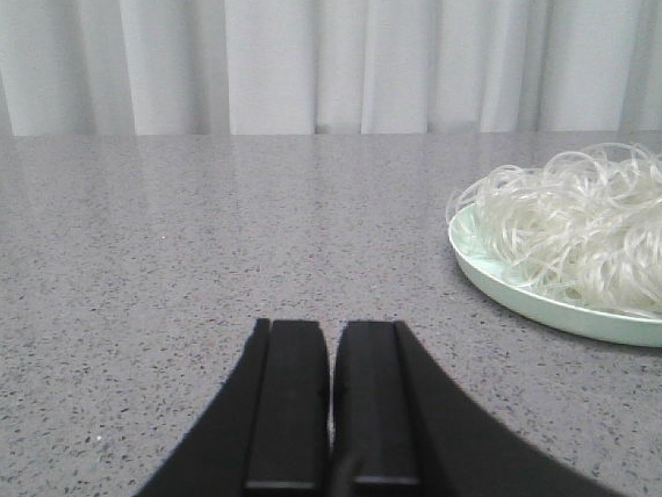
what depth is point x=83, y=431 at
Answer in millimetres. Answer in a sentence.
Looking through the camera, point x=83, y=431 is about 230 millimeters away.
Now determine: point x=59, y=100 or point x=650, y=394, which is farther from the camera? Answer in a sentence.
Of point x=59, y=100 and point x=650, y=394, the one with the larger depth is point x=59, y=100.
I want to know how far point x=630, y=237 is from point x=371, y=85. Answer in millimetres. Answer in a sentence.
The segment joining point x=630, y=237 and point x=371, y=85 has a length of 447 millimeters.
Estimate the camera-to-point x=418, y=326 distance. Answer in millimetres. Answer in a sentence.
The camera is separated from point x=418, y=326 by 296 millimeters.
